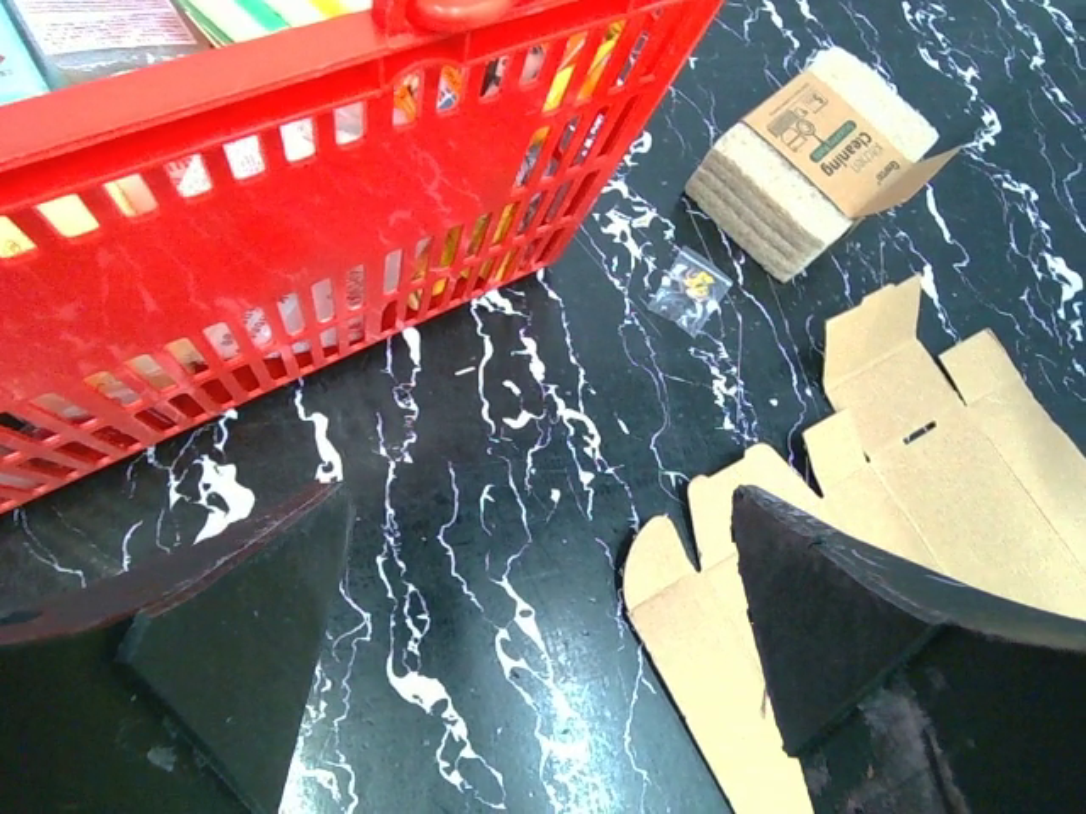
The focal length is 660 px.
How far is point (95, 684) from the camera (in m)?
0.07
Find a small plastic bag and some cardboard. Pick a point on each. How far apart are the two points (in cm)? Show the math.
Small plastic bag: at (691, 289), depth ~ 42.4 cm
Cardboard: at (857, 168), depth ~ 43.1 cm
Difference across the image ~ 13.8 cm
Depth difference = 43.1 - 42.4 = 0.7 cm
Straight-line distance = sqrt(difference across the image**2 + depth difference**2) = sqrt(13.8**2 + 0.7**2) = 13.8 cm
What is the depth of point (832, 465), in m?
0.40
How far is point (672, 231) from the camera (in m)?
0.45
